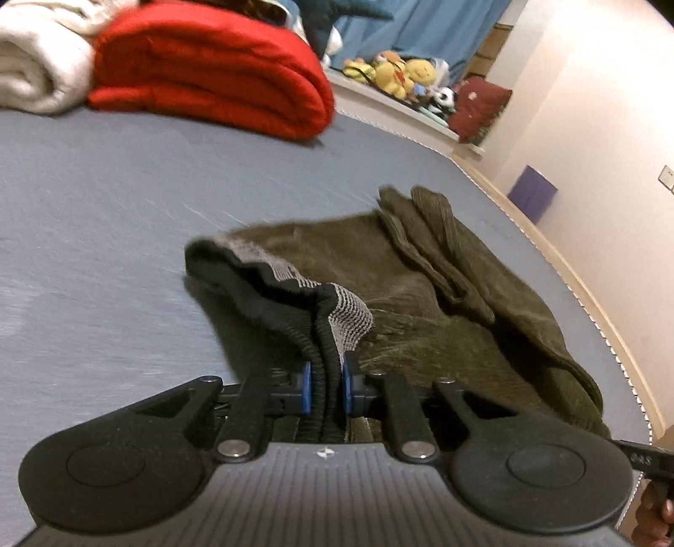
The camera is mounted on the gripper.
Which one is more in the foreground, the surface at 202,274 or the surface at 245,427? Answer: Pretty sure it's the surface at 245,427.
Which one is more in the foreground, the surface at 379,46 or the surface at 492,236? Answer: Pretty sure it's the surface at 492,236.
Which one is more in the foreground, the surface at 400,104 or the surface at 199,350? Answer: Pretty sure it's the surface at 199,350.
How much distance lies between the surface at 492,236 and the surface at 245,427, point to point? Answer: About 89.3 centimetres.
